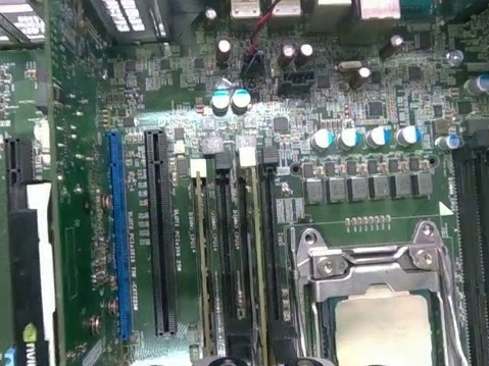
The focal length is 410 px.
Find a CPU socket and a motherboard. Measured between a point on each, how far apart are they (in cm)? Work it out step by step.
CPU socket: pixel (383, 324), depth ≈ 18.0 cm
Motherboard: pixel (113, 86), depth ≈ 18.6 cm
Difference in the image plane ≈ 16.3 cm
Depth difference = 18.6 - 18.0 = 0.6 cm
Distance = √(difference in the image plane² + depth difference²) = √(16.3² + 0.6²) = 16.3 cm
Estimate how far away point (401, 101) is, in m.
0.193
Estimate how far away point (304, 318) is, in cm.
18.3
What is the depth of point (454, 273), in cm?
19.0
